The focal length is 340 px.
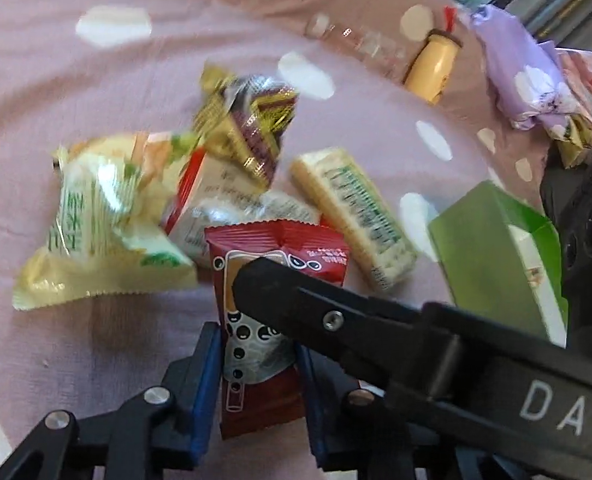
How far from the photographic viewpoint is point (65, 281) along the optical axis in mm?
106

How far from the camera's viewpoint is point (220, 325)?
0.372ft

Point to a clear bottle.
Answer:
[359, 41]

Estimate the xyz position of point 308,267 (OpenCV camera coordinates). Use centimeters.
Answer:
(0.5, 1.0, 12.3)

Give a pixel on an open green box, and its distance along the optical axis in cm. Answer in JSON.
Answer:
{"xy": [501, 259], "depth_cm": 21.4}

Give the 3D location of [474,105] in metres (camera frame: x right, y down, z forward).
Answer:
(0.362, -0.269, 0.563)

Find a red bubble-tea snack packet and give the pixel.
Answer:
(266, 330)

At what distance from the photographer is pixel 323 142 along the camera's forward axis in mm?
260

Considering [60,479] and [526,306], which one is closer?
[60,479]

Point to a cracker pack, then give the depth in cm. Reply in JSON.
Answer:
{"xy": [353, 215], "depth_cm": 20.0}

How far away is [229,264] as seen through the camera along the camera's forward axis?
112 millimetres

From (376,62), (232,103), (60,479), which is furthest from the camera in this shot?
(376,62)

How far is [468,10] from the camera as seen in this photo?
50.0 cm

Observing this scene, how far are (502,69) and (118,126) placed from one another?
647 mm

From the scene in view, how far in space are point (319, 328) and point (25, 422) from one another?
0.115 meters

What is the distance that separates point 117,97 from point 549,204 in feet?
3.171

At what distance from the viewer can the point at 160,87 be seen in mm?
200

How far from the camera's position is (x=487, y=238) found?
22.6cm

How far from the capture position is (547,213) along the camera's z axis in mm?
714

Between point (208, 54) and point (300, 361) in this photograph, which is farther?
point (208, 54)

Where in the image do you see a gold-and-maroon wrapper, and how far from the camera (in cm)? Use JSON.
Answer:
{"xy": [249, 123], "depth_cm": 16.1}

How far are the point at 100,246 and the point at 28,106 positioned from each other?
11.9cm

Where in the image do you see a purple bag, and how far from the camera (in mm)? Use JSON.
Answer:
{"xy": [522, 68], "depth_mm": 494}
